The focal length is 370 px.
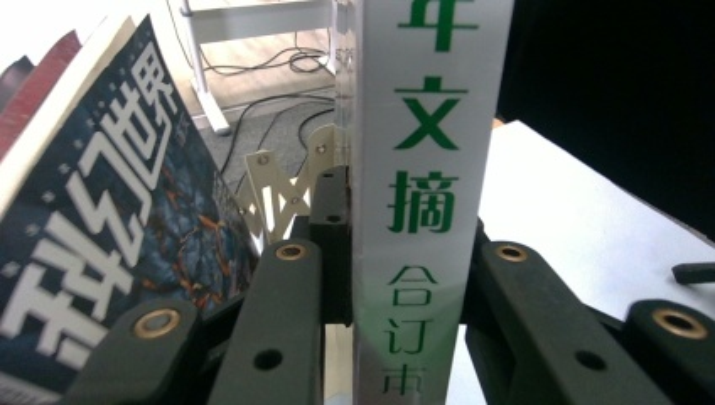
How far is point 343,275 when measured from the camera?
86mm

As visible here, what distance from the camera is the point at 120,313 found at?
5.04 inches

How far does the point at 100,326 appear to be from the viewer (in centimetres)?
11.7

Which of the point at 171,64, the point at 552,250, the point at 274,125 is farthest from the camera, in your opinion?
the point at 171,64

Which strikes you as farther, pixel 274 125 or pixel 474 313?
pixel 274 125

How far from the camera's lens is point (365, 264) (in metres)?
0.07

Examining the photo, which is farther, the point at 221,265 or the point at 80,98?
the point at 221,265

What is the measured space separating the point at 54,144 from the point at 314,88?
1982mm

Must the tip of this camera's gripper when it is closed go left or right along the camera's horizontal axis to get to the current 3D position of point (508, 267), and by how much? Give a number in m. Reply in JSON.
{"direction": "right", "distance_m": 0.020}

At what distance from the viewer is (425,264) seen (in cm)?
6.8

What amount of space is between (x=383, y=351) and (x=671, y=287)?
50.1 cm

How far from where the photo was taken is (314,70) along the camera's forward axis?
84.92 inches

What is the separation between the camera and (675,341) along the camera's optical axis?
0.182 feet

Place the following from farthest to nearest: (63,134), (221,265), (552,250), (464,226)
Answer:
(552,250)
(221,265)
(63,134)
(464,226)

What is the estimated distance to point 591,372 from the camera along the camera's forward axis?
49mm

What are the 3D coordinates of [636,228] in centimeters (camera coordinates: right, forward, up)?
(37.4, 48.4, -3.6)

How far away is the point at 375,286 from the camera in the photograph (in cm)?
7.0

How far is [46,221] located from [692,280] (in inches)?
22.48

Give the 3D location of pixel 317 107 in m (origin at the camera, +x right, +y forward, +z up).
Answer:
(-0.198, 1.866, 0.484)

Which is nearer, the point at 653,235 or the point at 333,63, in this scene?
the point at 653,235

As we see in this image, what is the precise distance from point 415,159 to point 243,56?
239.8 centimetres

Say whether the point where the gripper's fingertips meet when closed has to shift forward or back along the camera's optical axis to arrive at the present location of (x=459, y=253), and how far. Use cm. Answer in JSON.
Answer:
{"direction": "back", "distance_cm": 4.4}

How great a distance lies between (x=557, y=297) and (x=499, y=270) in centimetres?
1.1

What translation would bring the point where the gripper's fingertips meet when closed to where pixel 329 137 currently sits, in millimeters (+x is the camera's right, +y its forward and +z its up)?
(-31, 182, 54)

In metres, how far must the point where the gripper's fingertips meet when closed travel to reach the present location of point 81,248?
0.10

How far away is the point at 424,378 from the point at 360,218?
4.2 centimetres

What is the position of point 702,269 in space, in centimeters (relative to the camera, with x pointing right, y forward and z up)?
(38.5, 40.4, -7.5)
